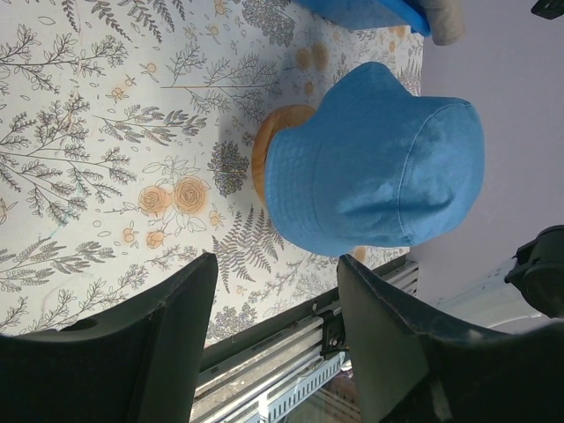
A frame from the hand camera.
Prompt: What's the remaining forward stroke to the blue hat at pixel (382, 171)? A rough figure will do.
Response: 0.13 m.

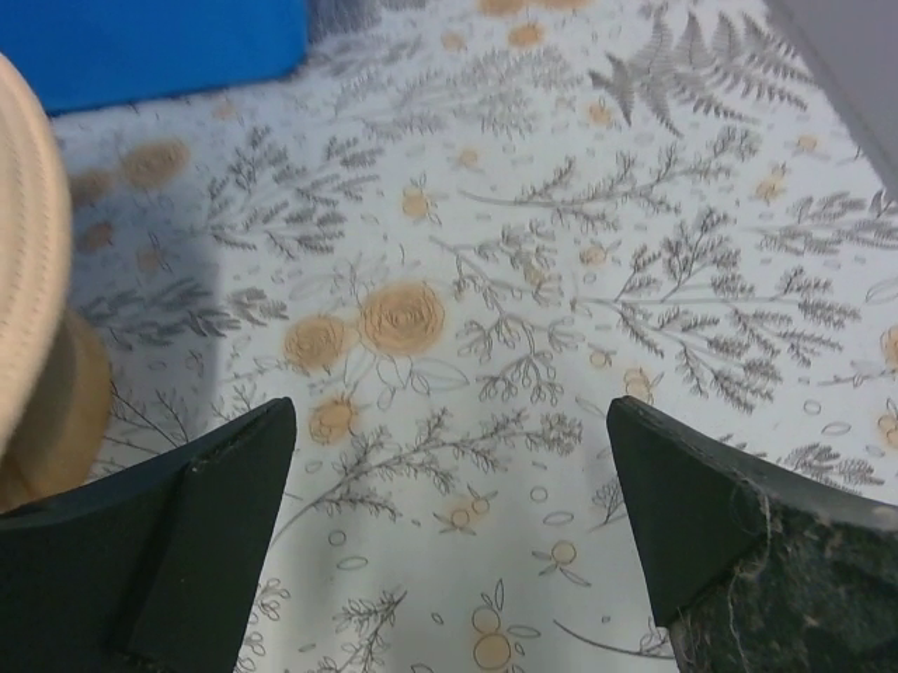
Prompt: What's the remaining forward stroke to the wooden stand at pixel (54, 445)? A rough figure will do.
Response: 0.02 m.

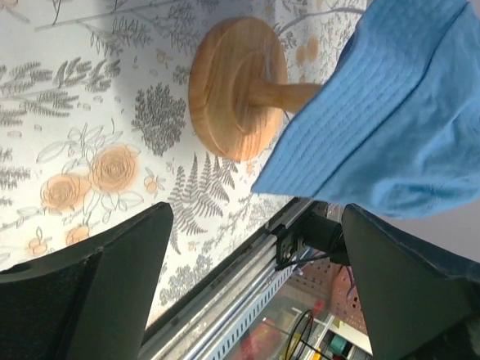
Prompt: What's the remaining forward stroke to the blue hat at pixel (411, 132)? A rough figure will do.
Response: 0.06 m.

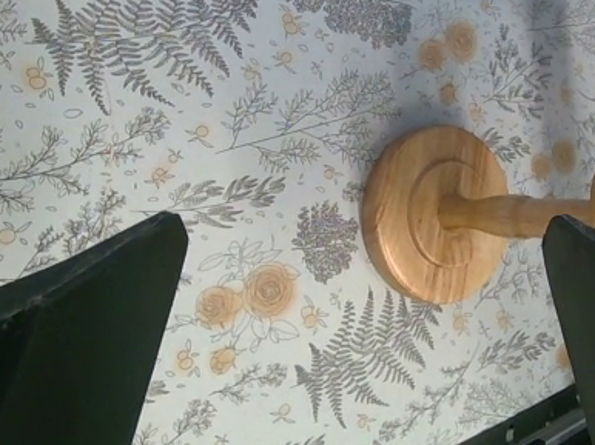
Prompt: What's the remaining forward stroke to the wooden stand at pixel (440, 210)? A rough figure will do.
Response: 0.20 m.

